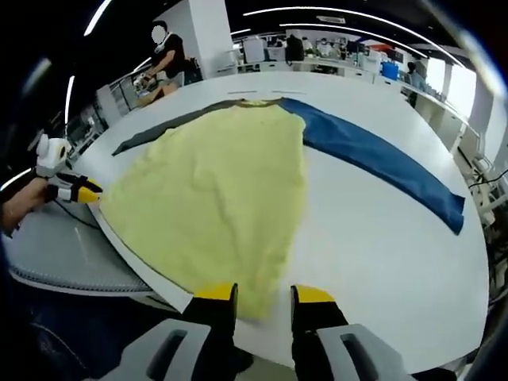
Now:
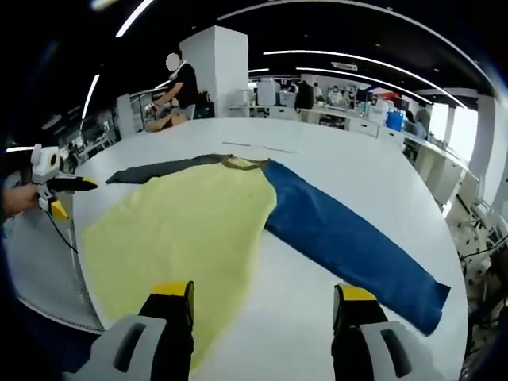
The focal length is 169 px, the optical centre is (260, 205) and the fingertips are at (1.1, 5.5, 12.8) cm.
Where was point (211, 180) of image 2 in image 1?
[231, 119]
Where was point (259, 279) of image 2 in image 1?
[313, 182]
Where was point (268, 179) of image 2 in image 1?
[288, 111]
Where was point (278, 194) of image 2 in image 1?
[304, 119]
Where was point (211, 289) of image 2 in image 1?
[269, 200]
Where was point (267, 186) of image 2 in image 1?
[289, 115]
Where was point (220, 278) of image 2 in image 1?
[275, 188]
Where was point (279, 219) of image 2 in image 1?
[312, 136]
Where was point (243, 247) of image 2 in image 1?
[289, 161]
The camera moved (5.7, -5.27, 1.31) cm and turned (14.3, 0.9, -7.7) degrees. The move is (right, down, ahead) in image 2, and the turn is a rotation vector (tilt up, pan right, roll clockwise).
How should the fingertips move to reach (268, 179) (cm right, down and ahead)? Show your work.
In image 1: (288, 111)
Lens distortion: too large to triangulate
Depth by eye ≈ 32.7 cm
Right of the camera = (x − centre x) × depth ÷ focal length = (268 − 260) × 32.7 ÷ 169 = 1.5 cm
Down from the camera = (y − centre y) × depth ÷ focal length = (179 − 205) × 32.7 ÷ 169 = -5.0 cm
From the fingertips = (right, down, depth) − fingertips = (1.5, -5.0, 32.7) − (1.1, 5.5, 12.8) = (0.4, -10.5, 19.9) cm
Between the fingers? no
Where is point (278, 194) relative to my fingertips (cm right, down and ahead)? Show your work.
In image 1: (304, 119)
Lens distortion: too large to triangulate
Depth by eye ≈ 28.3 cm
Right of the camera = (x − centre x) × depth ÷ focal length = (278 − 260) × 28.3 ÷ 169 = 3.0 cm
Down from the camera = (y − centre y) × depth ÷ focal length = (194 − 205) × 28.3 ÷ 169 = -1.8 cm
From the fingertips = (right, down, depth) − fingertips = (3.0, -1.8, 28.3) − (1.1, 5.5, 12.8) = (1.9, -7.3, 15.5) cm
Between the fingers? no
